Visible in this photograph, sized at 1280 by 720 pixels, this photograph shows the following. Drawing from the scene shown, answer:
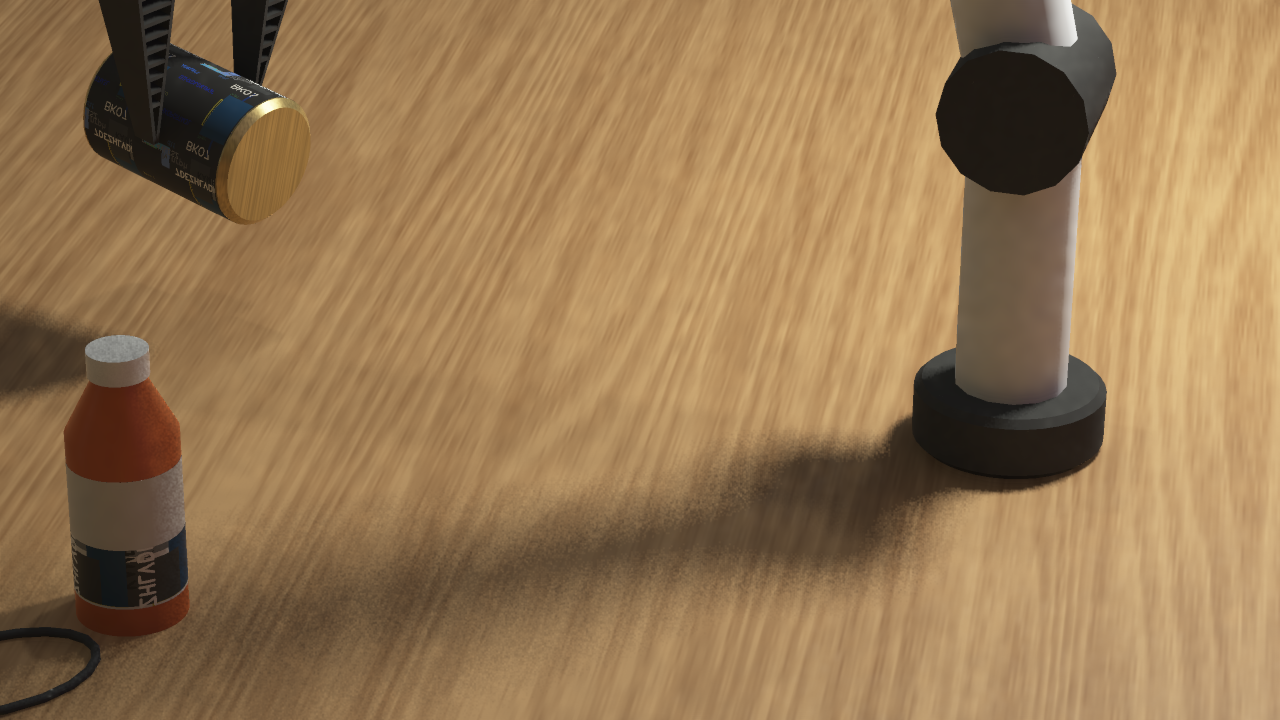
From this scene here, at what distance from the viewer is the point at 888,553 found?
1.808 m

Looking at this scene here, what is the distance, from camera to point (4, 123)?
2316mm

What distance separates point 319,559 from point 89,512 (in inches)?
5.57

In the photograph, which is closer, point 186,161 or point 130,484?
point 130,484

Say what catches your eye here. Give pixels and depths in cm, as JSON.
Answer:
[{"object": "can", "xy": [206, 137], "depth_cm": 193.5}]

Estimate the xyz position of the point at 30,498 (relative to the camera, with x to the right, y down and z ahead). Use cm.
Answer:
(-31.5, 7.2, 185.4)

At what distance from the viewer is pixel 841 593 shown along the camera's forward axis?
1.771m

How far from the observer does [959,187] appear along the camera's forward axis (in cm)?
223.3

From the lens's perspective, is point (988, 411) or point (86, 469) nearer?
point (86, 469)

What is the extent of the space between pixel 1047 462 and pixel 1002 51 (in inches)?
8.97

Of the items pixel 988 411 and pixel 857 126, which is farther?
pixel 857 126

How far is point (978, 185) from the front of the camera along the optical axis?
1841 mm

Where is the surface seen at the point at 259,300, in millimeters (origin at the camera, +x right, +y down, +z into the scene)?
(-220, -34, 2075)

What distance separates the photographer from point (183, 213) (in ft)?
7.176

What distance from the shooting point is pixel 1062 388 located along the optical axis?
189.6cm

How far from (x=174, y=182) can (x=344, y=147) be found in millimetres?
333

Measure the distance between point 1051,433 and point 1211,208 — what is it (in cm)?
38.7

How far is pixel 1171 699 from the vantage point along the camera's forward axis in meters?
1.683
